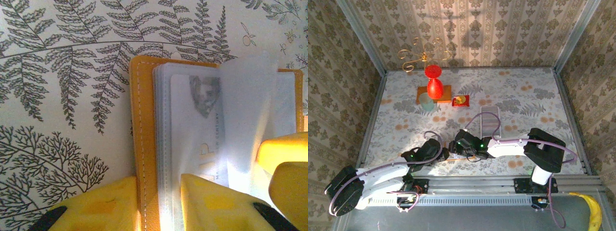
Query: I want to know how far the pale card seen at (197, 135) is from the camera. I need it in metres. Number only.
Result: 0.100
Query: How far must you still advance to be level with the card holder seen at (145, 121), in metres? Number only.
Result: 0.009
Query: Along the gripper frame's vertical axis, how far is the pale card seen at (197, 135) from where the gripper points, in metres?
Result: up: 0.019
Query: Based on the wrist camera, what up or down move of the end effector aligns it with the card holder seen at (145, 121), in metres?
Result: up: 0.031
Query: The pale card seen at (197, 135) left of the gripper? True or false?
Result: false
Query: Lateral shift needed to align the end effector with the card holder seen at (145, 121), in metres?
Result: left: 0.007
